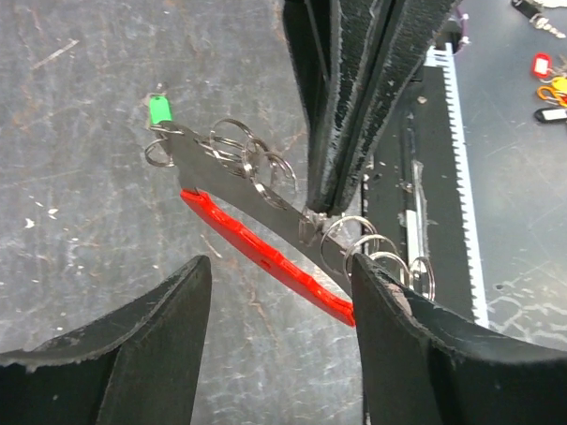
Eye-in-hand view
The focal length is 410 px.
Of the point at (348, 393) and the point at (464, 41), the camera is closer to the point at (348, 393).
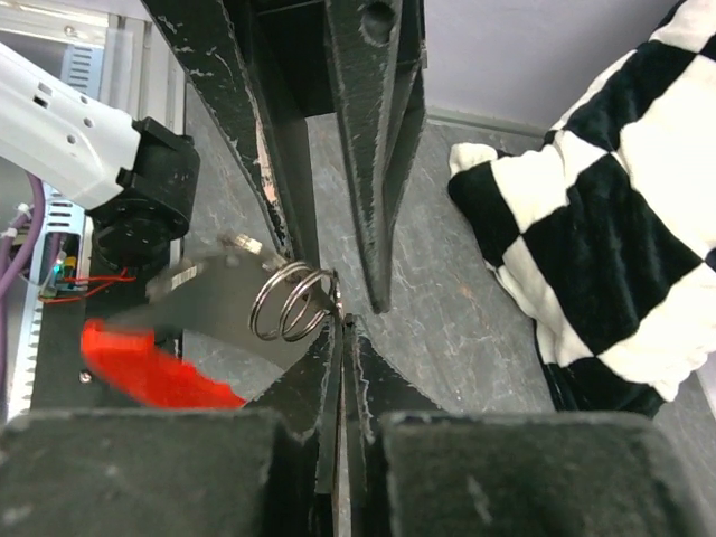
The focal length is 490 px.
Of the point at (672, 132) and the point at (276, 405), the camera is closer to the point at (276, 405).
